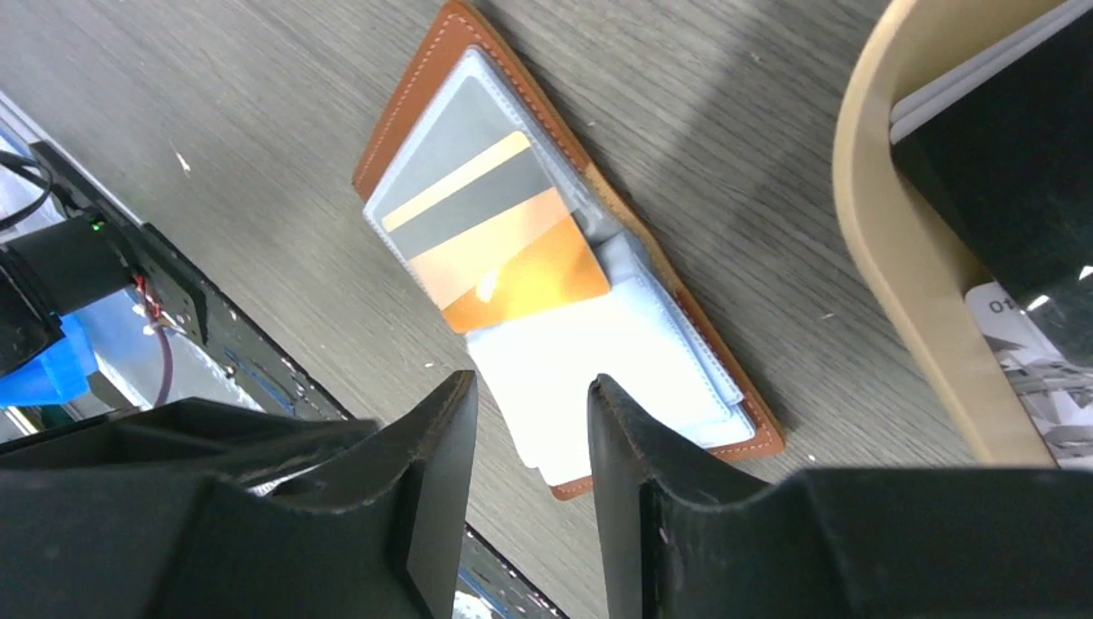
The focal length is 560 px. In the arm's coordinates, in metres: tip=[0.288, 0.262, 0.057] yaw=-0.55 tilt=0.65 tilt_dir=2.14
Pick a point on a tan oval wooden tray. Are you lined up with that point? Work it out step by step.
Tan oval wooden tray: at (902, 258)
Spot straight below the gripper: (596, 319)
Offset right in the picture ≈ 0.070 m
Offset up in the picture ≈ 0.055 m
Picture right, in the arm's axes = (cos(yaw), sin(yaw)) = (cos(-0.55), sin(-0.55)) = (0.853, -0.523)
Picture up, in the arm's axes = (-sin(yaw), cos(yaw)) = (0.523, 0.853)
Move = offset right × picture right + offset up × picture up = 0.070 × (0.853, -0.523) + 0.055 × (0.523, 0.853) = (0.088, 0.010) m
Goal = tip + move = (0.288, 0.262) + (0.088, 0.010) = (0.376, 0.272) m
Length of the move = √(0.088² + 0.010²) = 0.089 m
Lined up (within 0.02 m)? 0.089 ≥ 0.02, so no
